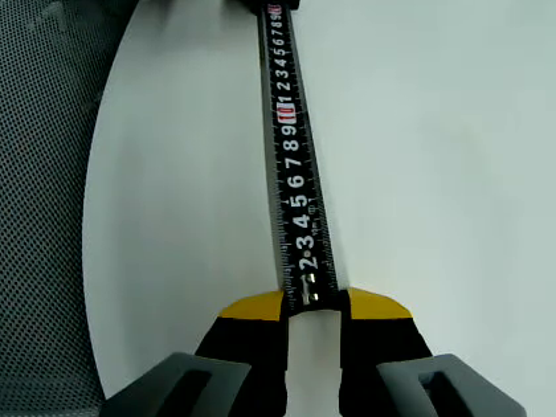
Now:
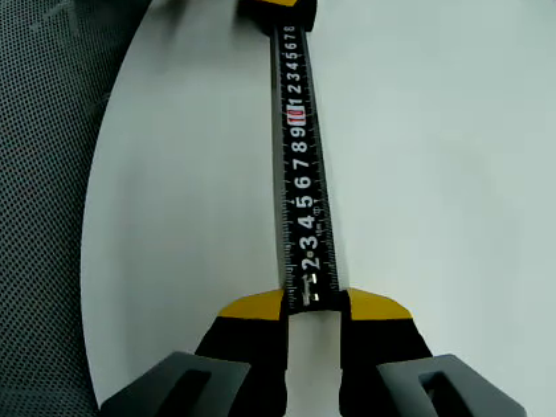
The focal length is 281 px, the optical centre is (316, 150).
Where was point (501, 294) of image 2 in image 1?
[495, 256]
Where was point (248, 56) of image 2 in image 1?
[236, 36]
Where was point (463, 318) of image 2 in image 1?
[460, 280]
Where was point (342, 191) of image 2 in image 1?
[332, 157]
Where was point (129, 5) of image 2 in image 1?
out of view
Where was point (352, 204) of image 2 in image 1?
[343, 170]
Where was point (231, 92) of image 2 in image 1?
[222, 72]
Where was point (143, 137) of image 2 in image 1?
[139, 120]
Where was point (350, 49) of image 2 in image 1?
[335, 27]
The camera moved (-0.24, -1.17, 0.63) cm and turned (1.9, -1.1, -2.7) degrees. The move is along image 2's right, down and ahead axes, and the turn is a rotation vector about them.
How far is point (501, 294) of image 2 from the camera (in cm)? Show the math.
Same point in image 1: (495, 256)
Lens distortion: too large to triangulate
Estimated depth ≈ 11.6 cm
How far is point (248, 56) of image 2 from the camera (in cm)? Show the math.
Same point in image 1: (236, 36)
Lens distortion: too large to triangulate
Estimated depth ≈ 18.7 cm
